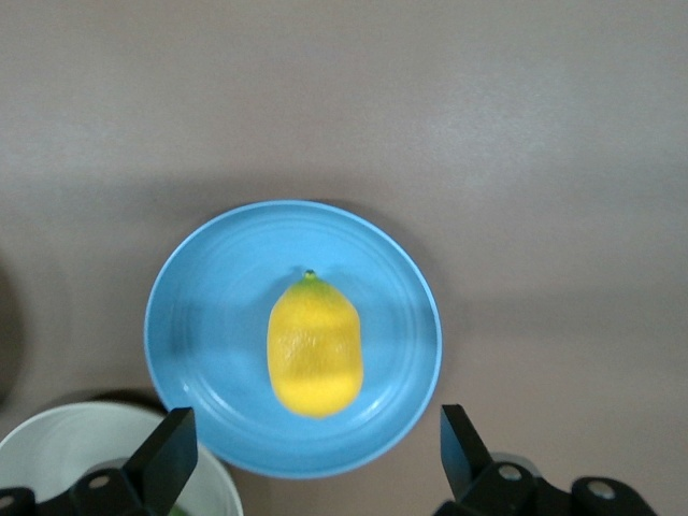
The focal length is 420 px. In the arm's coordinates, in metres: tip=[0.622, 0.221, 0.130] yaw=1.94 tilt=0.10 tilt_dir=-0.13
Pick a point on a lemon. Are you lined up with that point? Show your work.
Lemon: pixel (314, 328)
Going straight down, the gripper lands at: (332, 339)
Error right in the picture ≈ -0.010 m
Error up in the picture ≈ 0.006 m
Picture right, in the arm's axes = (cos(yaw), sin(yaw)) = (cos(1.94), sin(1.94)) = (-0.361, 0.933)
Picture up, in the arm's axes = (-sin(yaw), cos(yaw)) = (-0.933, -0.361)
Move = error right · picture right + error up · picture up = -0.010 · (-0.361, 0.933) + 0.006 · (-0.933, -0.361) = (-0.002, -0.011) m
New position = tip + move = (0.622, 0.221) + (-0.002, -0.011) = (0.620, 0.210) m
Distance to move = √((-0.002)² + (-0.011)²) = 0.011 m
Lined up (within 0.02 m)? 0.011 < 0.02, so yes
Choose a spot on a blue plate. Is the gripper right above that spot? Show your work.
Blue plate: pixel (218, 287)
Going straight down, the gripper lands at: (332, 339)
Error right in the picture ≈ -0.080 m
Error up in the picture ≈ 0.017 m
Picture right, in the arm's axes = (cos(yaw), sin(yaw)) = (cos(1.94), sin(1.94)) = (-0.361, 0.933)
Picture up, in the arm's axes = (-sin(yaw), cos(yaw)) = (-0.933, -0.361)
Move = error right · picture right + error up · picture up = -0.080 · (-0.361, 0.933) + 0.017 · (-0.933, -0.361) = (0.013, -0.081) m
New position = tip + move = (0.622, 0.221) + (0.013, -0.081) = (0.635, 0.140) m
Distance to move = √(0.013² + (-0.081)²) = 0.082 m
Lined up (within 0.02 m)? 0.082 ≥ 0.02, so no
